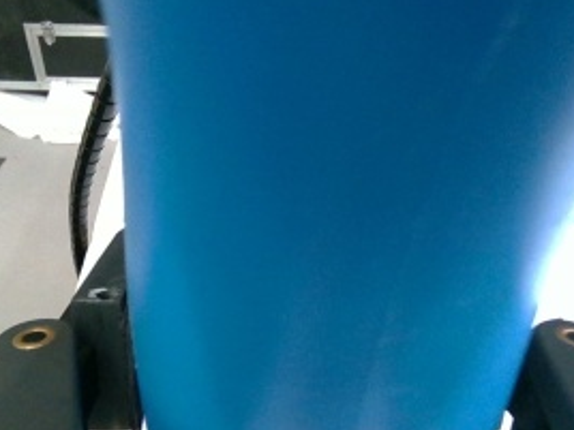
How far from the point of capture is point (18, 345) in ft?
0.220

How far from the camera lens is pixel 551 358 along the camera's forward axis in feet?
0.232

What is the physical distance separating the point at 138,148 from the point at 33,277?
1.385 meters

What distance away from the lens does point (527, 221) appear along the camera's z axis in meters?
0.048

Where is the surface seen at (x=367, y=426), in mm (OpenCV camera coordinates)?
(10, 26, 58)

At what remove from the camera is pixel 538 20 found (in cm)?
3.8

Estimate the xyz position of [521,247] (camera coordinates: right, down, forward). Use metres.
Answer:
(0.024, 0.003, 0.050)

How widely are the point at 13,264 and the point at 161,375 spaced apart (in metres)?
1.431

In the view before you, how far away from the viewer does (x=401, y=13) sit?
36 mm

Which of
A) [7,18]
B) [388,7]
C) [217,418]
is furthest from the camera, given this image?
[7,18]

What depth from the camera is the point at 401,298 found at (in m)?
0.049

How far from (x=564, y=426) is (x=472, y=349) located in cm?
1.7

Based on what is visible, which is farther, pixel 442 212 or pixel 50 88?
pixel 50 88

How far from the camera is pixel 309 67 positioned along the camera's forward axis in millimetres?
38

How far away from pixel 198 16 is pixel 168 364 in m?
0.042

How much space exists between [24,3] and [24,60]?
0.887 ft

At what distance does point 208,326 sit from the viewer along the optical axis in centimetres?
5.2

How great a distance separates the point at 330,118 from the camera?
0.131ft

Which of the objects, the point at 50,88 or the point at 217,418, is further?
the point at 50,88

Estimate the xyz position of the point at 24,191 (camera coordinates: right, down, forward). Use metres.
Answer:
(-0.927, -0.084, 1.549)

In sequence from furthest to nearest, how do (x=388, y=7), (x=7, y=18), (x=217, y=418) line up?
(x=7, y=18) → (x=217, y=418) → (x=388, y=7)

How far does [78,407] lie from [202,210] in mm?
32

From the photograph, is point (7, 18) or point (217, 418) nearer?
point (217, 418)
